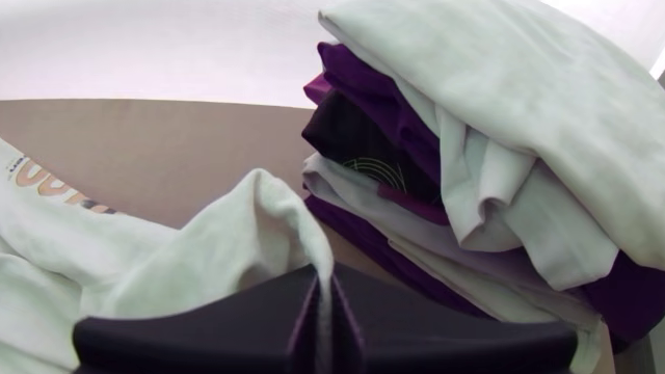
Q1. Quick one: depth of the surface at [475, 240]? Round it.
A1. Its depth is about 21 cm.

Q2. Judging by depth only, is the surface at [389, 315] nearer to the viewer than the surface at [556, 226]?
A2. yes

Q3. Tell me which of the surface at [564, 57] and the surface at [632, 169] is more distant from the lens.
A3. The surface at [564, 57] is the farther one.

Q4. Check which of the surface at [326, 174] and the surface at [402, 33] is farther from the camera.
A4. Probably the surface at [326, 174].

